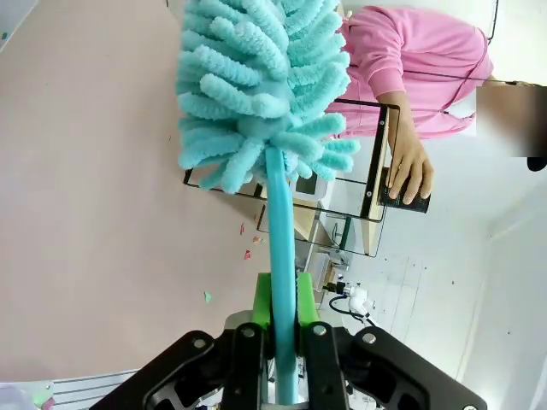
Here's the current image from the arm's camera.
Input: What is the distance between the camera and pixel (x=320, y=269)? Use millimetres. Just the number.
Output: 2626
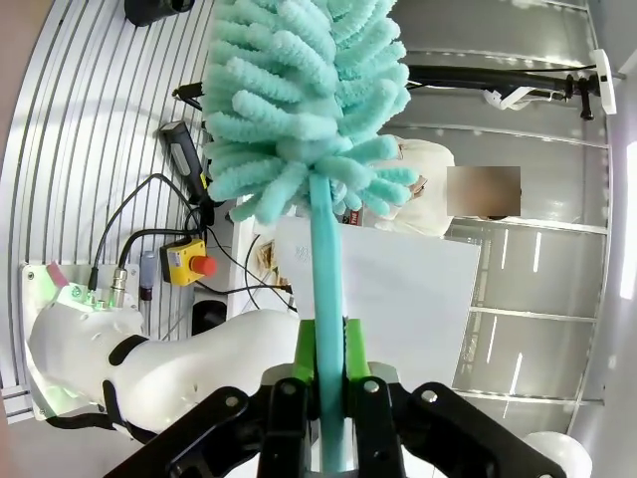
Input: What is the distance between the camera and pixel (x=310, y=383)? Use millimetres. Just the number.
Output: 109
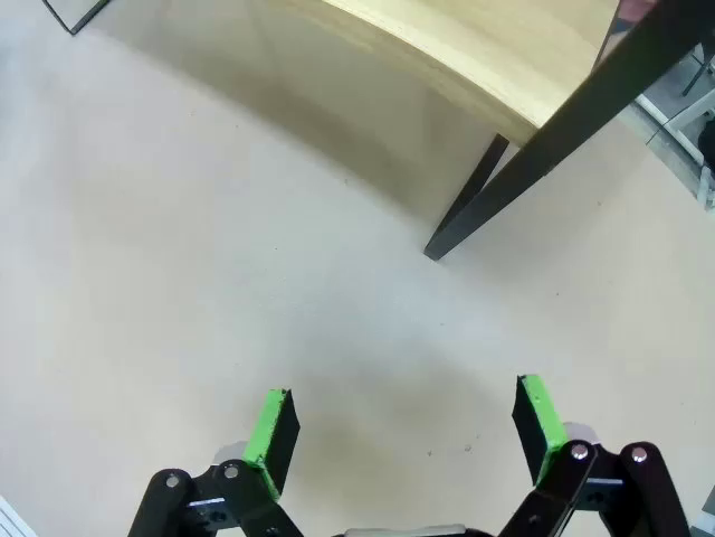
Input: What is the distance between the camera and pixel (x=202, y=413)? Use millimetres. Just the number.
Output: 227
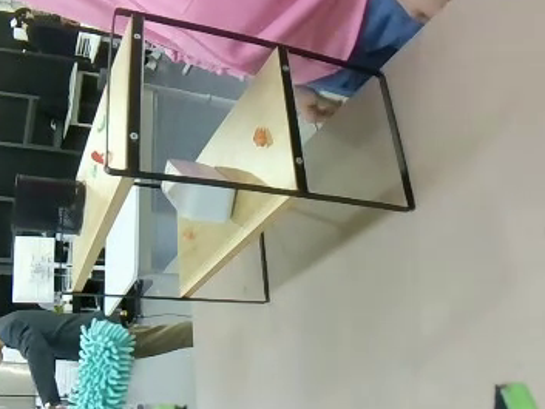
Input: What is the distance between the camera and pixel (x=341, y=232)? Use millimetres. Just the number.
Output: 802
